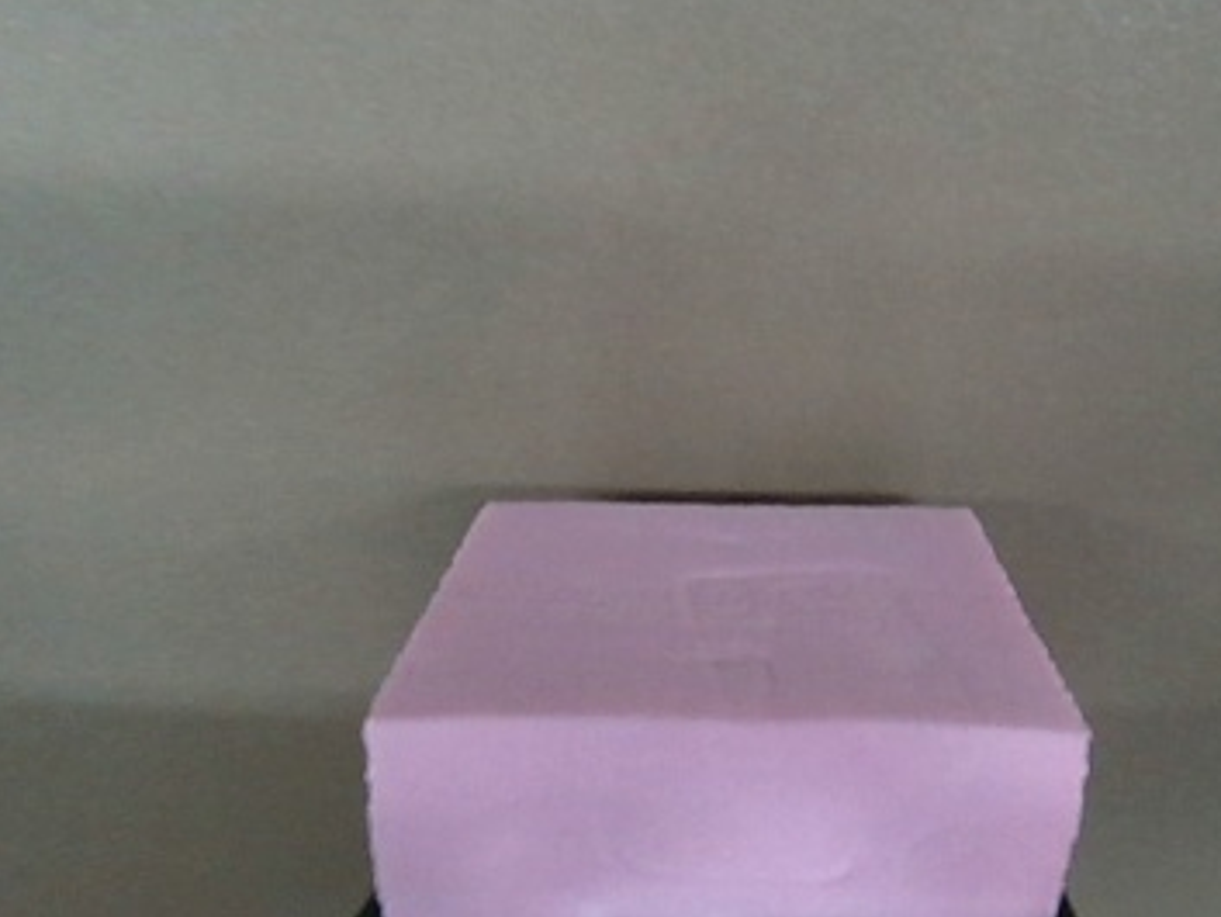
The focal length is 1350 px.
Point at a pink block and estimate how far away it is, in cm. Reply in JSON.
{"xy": [728, 776], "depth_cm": 10.9}
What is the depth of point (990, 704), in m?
0.114
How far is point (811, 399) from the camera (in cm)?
18.2
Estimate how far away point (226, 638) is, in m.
0.186
